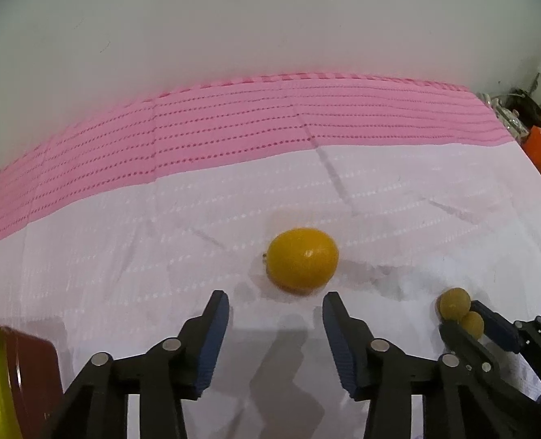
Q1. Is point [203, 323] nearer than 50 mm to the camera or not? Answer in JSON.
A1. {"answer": false}

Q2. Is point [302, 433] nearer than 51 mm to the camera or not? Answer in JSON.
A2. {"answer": false}

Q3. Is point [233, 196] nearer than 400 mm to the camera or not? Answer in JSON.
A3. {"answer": true}

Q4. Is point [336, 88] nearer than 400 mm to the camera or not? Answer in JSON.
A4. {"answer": true}

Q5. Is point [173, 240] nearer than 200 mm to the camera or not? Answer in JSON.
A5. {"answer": true}

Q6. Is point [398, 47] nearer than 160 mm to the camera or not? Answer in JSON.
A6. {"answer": false}

